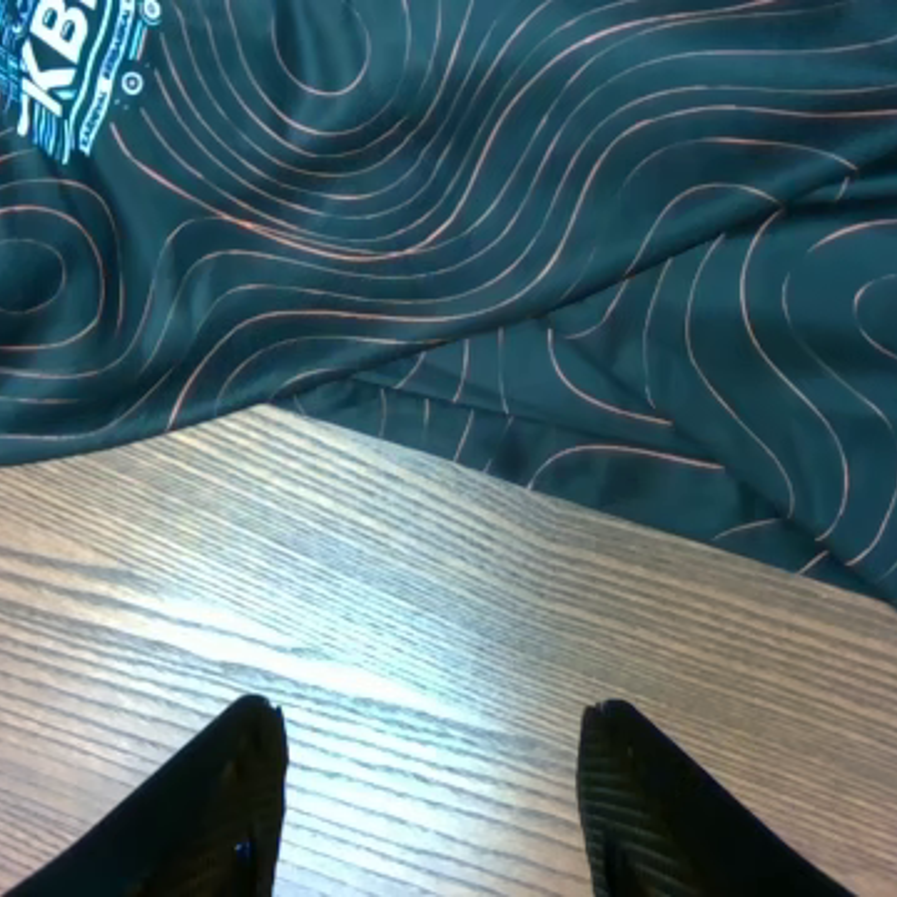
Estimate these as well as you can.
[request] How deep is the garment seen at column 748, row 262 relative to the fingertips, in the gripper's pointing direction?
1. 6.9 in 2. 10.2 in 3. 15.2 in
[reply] 1. 6.9 in
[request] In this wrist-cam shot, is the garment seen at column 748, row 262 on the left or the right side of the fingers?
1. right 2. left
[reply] 1. right
